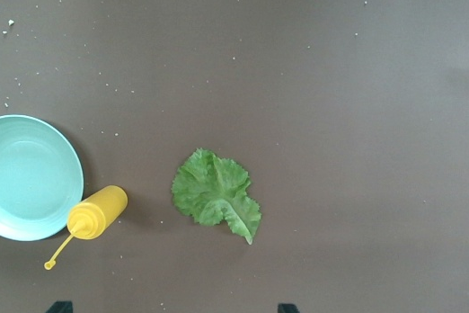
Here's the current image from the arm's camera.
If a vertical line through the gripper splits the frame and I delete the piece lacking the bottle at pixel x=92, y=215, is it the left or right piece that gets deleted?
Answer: right
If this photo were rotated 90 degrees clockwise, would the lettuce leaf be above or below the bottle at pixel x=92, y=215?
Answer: below
